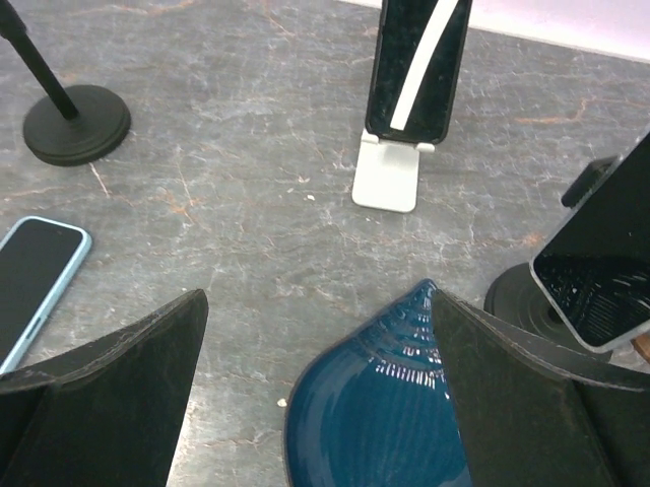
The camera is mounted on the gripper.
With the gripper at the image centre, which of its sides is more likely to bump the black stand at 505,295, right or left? Right
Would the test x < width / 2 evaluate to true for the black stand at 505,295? No
